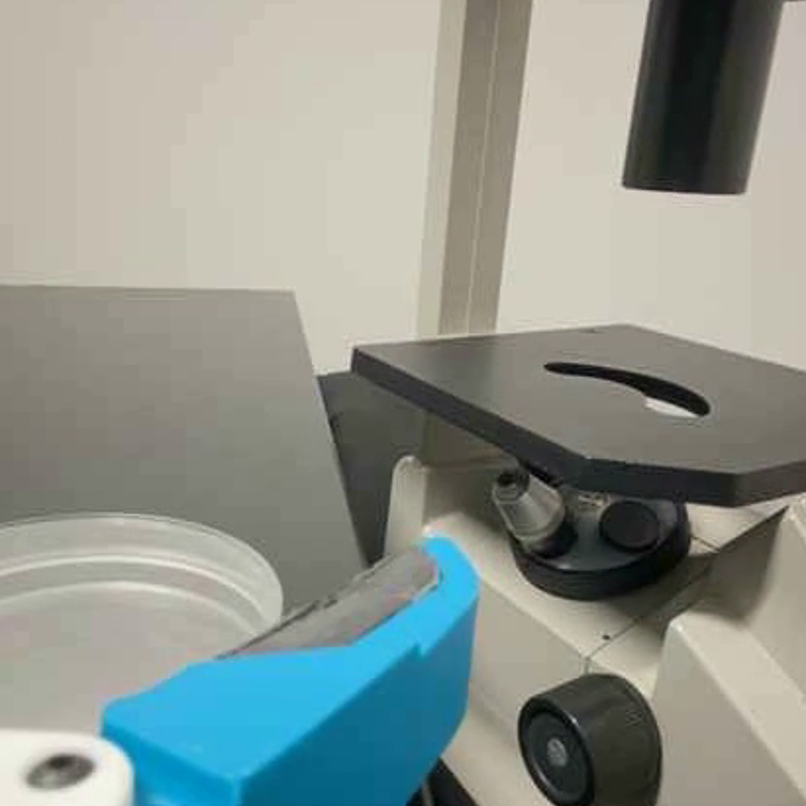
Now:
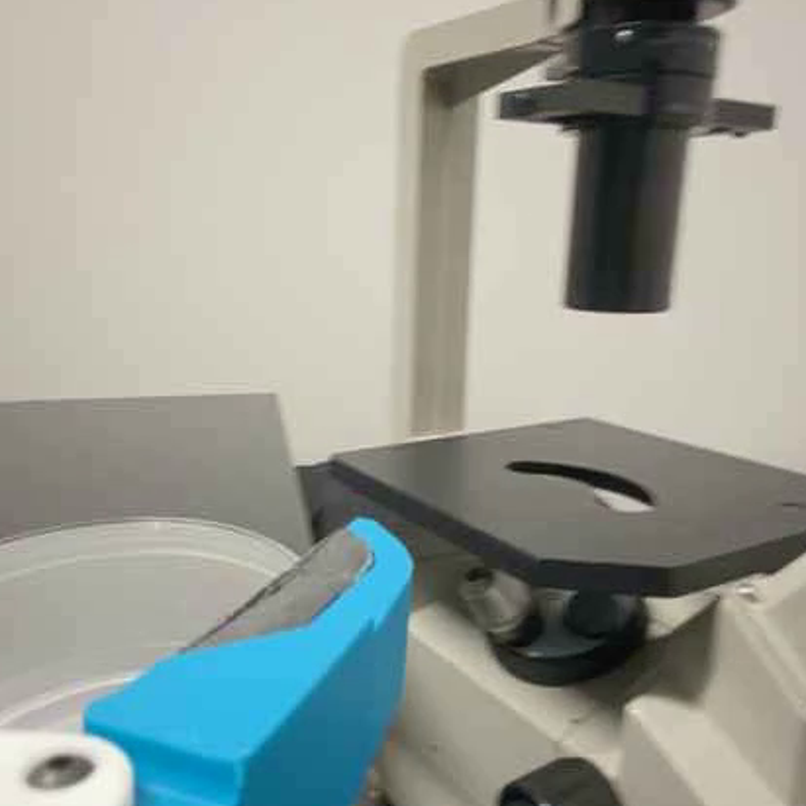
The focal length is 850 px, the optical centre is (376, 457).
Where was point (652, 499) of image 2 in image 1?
[706, 406]
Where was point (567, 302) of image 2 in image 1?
[631, 180]
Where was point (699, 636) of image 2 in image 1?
[752, 552]
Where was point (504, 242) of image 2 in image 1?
[541, 141]
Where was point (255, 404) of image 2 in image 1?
[273, 304]
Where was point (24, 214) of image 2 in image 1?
[30, 91]
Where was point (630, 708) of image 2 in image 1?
[674, 625]
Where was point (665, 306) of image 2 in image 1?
[742, 187]
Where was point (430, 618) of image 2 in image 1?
[454, 525]
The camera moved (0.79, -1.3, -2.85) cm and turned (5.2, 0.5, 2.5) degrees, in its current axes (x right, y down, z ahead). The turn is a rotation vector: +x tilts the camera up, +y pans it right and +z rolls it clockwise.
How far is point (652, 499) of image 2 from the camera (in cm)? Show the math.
Same point in image 1: (706, 406)
Lens distortion: small
Without the rotation = (706, 406) rotated by (-5.2, -0.5, -2.5) degrees = (696, 469)
Shift in x = 696 - 652 = 44 px
Pixels from centre = 696 - 376 = 320 px
Depth = (focal length * move right - pixels from centre * move ahead) / shift = (850 * 0.79 - 320 * (-2.85)) / 44 = (671.5 - (-912)) / 44 = 1583.5 / 44 = 36.0 cm
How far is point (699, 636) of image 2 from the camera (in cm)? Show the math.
Same point in image 1: (752, 552)
Lens distortion: small
Without the rotation = (752, 552) rotated by (-5.2, -0.5, -2.5) degrees = (754, 614)
Shift in x = 754 - 699 = 55 px
Pixels from centre = 754 - 376 = 378 px
Depth = (focal length * move right - pixels from centre * move ahead) / shift = (850 * 0.79 - 378 * (-2.85)) / 55 = (671.5 - (-1077.3)) / 55 = 1748.8 / 55 = 31.8 cm
